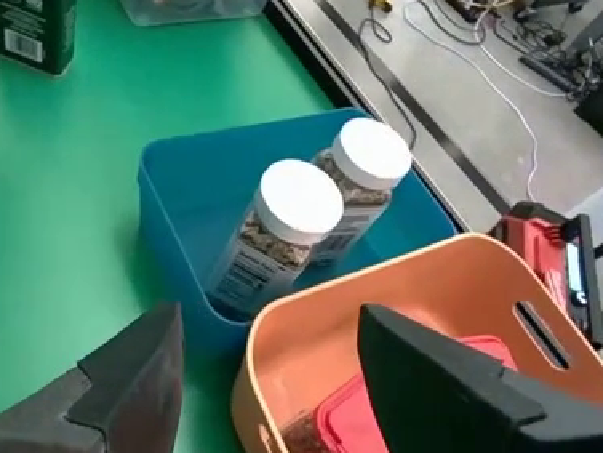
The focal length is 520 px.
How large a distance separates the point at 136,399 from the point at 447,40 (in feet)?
8.87

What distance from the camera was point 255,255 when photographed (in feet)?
0.90

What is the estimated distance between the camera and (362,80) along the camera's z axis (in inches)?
82.85

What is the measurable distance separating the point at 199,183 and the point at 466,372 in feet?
0.98

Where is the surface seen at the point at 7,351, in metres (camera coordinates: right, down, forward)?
(-0.165, 0.070, 0.269)

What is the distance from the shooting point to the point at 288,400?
31.9 cm

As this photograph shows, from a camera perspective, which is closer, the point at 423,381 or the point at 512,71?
the point at 423,381

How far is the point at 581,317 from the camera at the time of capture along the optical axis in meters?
1.11

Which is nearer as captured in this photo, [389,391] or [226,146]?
[389,391]

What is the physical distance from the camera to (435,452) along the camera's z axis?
0.08m

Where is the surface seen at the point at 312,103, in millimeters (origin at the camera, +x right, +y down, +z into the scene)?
(8, -116, 498)

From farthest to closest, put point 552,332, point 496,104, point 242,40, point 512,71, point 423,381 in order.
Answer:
point 512,71 > point 496,104 > point 242,40 > point 552,332 > point 423,381

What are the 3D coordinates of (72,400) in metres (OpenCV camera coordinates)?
(-0.029, 0.022, 0.061)

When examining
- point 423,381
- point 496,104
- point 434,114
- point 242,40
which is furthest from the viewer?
point 496,104

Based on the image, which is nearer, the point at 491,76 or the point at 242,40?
the point at 242,40

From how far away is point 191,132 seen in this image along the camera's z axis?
0.42m

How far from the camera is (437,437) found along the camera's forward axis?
0.08 meters

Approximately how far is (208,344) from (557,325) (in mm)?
212

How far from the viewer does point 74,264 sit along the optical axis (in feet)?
1.03

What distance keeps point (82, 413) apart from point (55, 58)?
1.290 ft

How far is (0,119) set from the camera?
1.151 feet

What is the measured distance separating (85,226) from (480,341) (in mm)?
250

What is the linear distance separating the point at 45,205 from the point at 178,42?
0.22 m
